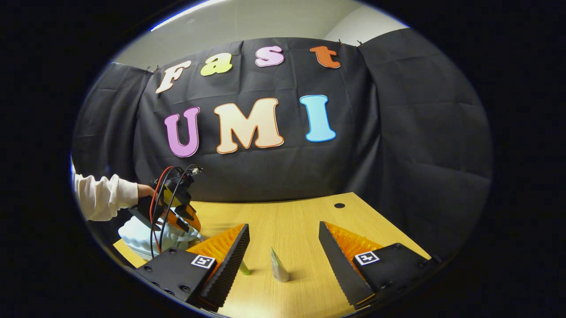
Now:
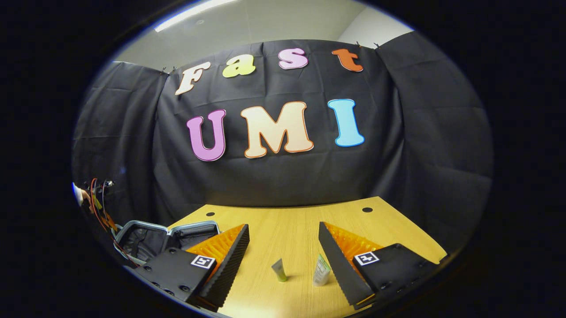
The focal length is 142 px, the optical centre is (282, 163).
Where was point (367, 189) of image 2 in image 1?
[340, 185]
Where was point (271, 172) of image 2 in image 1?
[242, 167]
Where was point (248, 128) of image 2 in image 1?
[221, 124]
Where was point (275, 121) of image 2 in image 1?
[246, 117]
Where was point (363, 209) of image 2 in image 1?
[335, 205]
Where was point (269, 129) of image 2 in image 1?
[240, 125]
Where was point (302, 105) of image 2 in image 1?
[274, 101]
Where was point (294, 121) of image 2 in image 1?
[265, 117]
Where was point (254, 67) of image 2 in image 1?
[230, 65]
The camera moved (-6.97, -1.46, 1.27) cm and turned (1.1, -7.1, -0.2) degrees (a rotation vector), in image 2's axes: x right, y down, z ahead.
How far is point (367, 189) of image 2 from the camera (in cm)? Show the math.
Same point in image 1: (340, 185)
Lens distortion: too large to triangulate
Estimated depth ≈ 75.5 cm
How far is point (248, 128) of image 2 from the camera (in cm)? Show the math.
Same point in image 1: (221, 124)
Lens distortion: too large to triangulate
Estimated depth ≈ 78.2 cm
